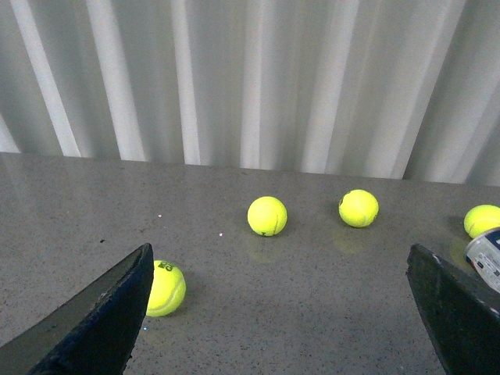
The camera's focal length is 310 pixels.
(1) Moving forward 100 millimetres along where it's aimed, does the hand stay short of the ball at (266, 215)?
(1) No (2) Yes
Solution: (2)
